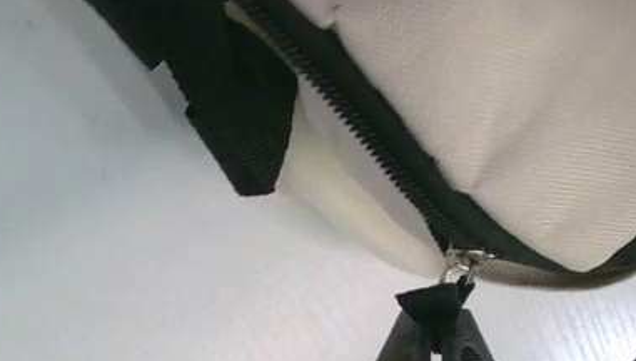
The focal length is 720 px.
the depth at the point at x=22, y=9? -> ~0.212 m
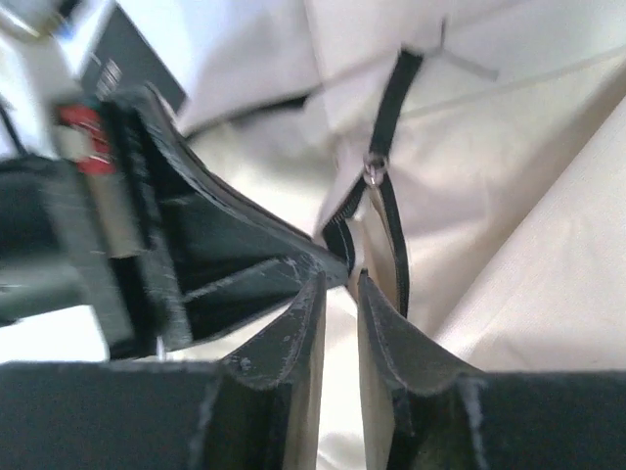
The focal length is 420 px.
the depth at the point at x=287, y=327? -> ~0.097 m
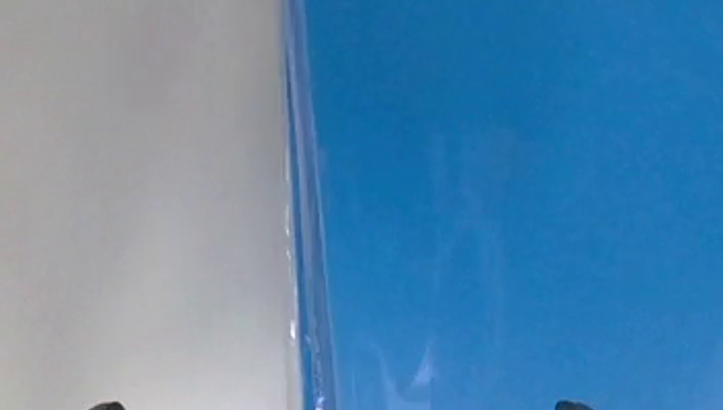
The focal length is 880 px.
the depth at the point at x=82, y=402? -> ~0.331 m
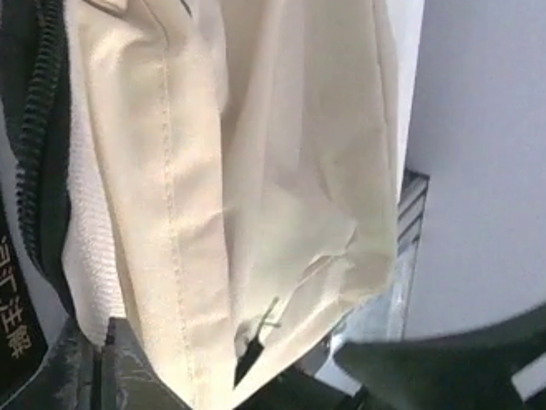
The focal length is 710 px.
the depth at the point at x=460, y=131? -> ~0.756 m
